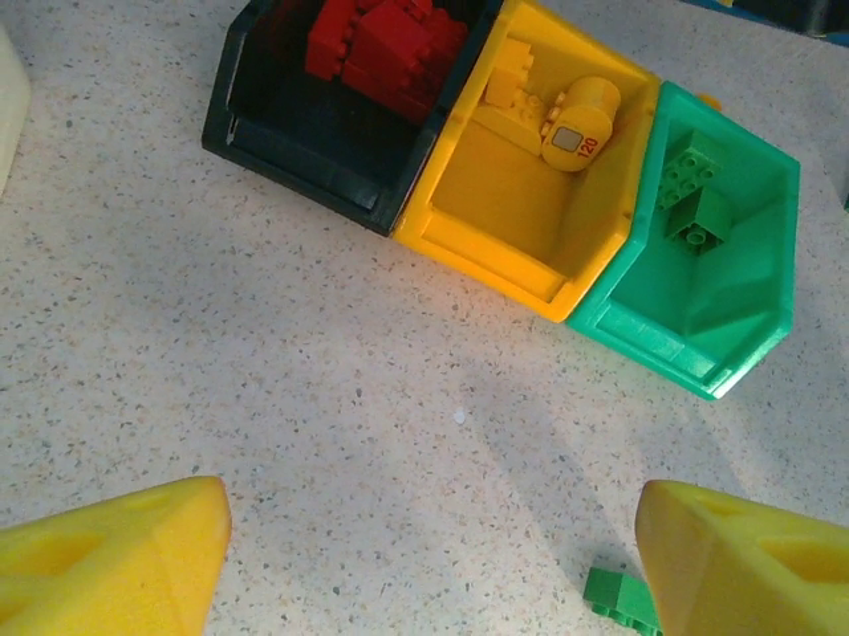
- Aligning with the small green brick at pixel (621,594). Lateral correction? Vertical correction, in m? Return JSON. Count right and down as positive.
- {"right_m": 0.105, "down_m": 0.190}
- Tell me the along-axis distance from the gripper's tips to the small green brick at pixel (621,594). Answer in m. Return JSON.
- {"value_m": 0.115}
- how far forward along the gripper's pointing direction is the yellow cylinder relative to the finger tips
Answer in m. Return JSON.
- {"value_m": 0.311}
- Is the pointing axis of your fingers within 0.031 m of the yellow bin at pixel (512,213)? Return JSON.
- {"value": false}
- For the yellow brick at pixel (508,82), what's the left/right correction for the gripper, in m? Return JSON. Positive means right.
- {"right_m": 0.051}
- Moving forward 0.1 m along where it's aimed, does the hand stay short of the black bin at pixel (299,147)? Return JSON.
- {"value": true}
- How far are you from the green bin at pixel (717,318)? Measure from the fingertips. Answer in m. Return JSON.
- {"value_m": 0.339}
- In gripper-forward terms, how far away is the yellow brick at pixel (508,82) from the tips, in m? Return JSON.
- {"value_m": 0.320}
